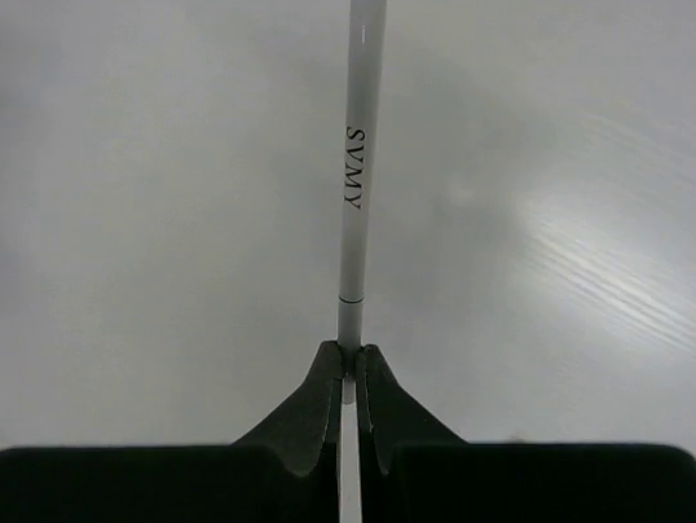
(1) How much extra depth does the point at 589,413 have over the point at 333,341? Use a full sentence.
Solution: The extra depth of the point at 589,413 over the point at 333,341 is 5.9 in.
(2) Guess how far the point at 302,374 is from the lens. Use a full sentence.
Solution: Looking through the camera, the point at 302,374 is about 13.1 in away.
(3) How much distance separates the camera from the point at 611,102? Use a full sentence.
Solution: Measured from the camera, the point at 611,102 is 10.6 in away.
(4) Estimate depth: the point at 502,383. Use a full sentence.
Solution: The distance between the camera and the point at 502,383 comes out to 12.0 in.
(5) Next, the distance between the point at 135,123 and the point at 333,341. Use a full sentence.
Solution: The estimated distance from the point at 333,341 to the point at 135,123 is 10.2 in.
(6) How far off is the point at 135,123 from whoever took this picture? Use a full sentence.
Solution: The camera is separated from the point at 135,123 by 13.2 in.
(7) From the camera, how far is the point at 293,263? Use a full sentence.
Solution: The distance from the camera to the point at 293,263 is 12.7 in.
